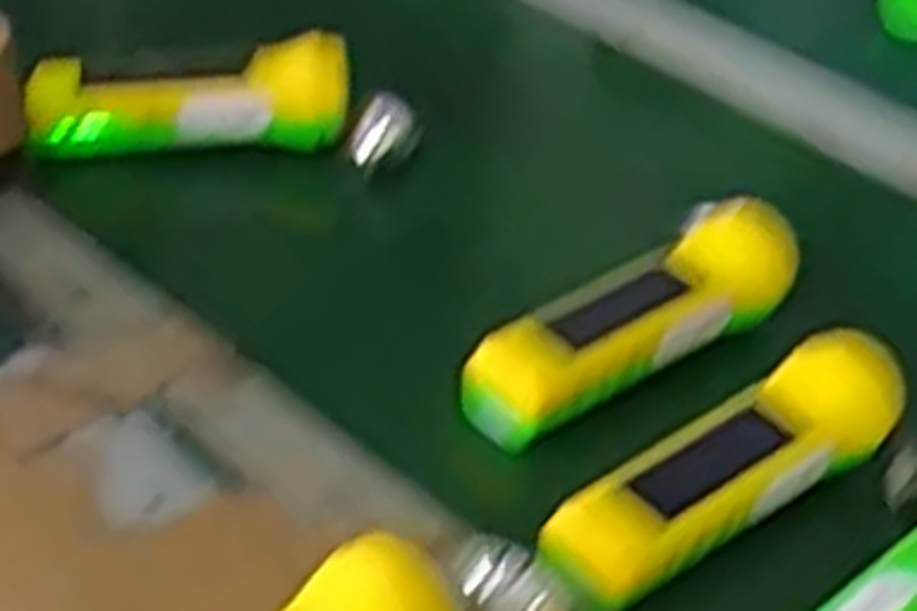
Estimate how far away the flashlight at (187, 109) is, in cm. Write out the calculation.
Endpoints: (28, 121), (349, 86)
Actual span ~ 17.2 cm
Apparent span = sqrt((349 - 28)**2 + (121 - 86)**2) = 323 px
Focal length ~ 1520 px
Depth = focal length * actual span / apparent span = 1520 * 17.2 / 323 = 80.9 cm
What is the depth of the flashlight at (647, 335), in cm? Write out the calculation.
Endpoints: (469, 420), (792, 228)
Actual span ~ 17.0 cm
Apparent span = sqrt((792 - 469)**2 + (420 - 228)**2) = 376 px
Depth = focal length * actual span / apparent span = 1520 * 17.0 / 376 = 68.7 cm
